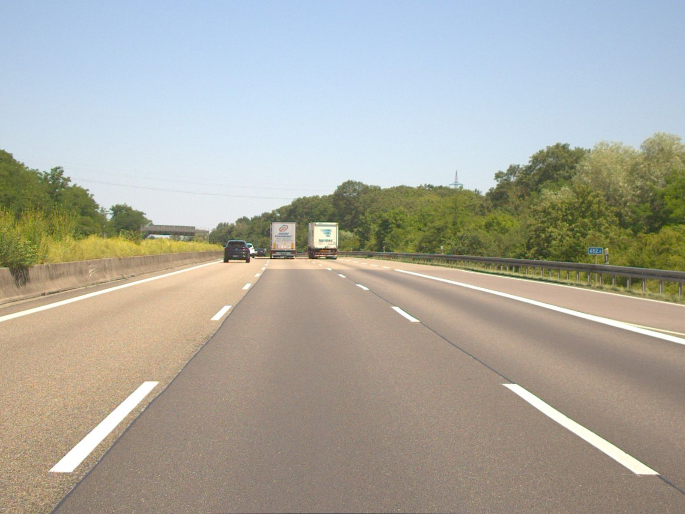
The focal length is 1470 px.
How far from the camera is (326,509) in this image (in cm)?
831

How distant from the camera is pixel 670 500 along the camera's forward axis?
8.59m

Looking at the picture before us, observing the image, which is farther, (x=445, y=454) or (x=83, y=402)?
(x=83, y=402)

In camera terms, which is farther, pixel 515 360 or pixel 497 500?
pixel 515 360

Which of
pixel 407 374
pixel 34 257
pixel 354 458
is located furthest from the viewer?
pixel 34 257

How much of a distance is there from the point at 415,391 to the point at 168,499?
635 centimetres

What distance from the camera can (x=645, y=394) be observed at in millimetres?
14752

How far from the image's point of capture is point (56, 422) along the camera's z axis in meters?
12.0

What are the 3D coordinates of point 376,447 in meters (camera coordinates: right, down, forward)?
(0.25, 1.38, 10.68)

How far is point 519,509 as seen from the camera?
27.3 feet

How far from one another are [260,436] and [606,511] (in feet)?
12.0

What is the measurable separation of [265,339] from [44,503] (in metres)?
13.7

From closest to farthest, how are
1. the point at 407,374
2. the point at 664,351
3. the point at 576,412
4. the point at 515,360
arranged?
the point at 576,412, the point at 407,374, the point at 515,360, the point at 664,351

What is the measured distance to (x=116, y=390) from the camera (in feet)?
47.3

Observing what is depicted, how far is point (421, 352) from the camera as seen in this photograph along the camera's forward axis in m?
19.8

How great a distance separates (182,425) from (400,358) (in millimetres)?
7306

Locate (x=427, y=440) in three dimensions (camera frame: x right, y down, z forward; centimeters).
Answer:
(65, 139, 1121)

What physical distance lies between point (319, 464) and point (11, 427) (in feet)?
9.77

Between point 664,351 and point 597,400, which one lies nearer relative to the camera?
point 597,400

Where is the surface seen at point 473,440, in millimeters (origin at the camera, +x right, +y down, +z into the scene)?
(1001, 1395, 11250)

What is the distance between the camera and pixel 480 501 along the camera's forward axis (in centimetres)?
863

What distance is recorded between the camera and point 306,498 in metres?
8.61

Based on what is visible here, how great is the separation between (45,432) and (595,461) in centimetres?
425
